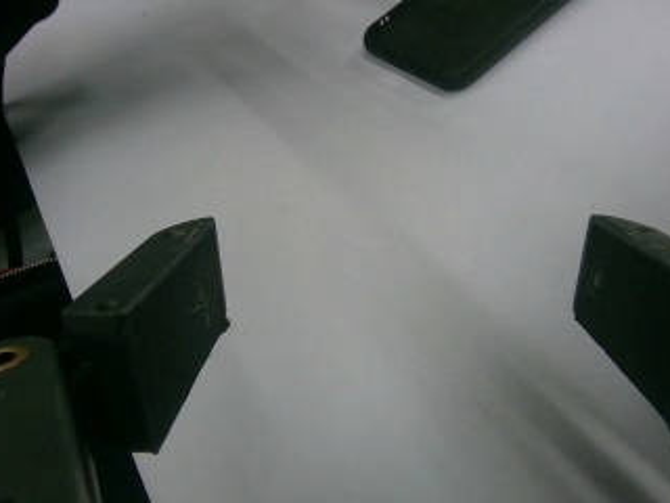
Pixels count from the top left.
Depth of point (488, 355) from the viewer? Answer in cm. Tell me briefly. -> The z-distance from the camera to point (488, 355) is 14.6 centimeters.
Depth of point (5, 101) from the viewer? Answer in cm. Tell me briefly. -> The z-distance from the camera to point (5, 101) is 38.2 centimeters.
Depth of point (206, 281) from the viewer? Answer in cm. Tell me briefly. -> The z-distance from the camera to point (206, 281) is 9.7 centimeters.
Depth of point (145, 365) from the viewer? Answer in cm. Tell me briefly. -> The z-distance from the camera to point (145, 365) is 7.4 centimeters.
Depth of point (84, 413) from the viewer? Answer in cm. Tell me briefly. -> The z-distance from the camera to point (84, 413) is 7.1 centimeters.
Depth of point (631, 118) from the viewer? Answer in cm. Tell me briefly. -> The z-distance from the camera to point (631, 118) is 17.8 centimeters.
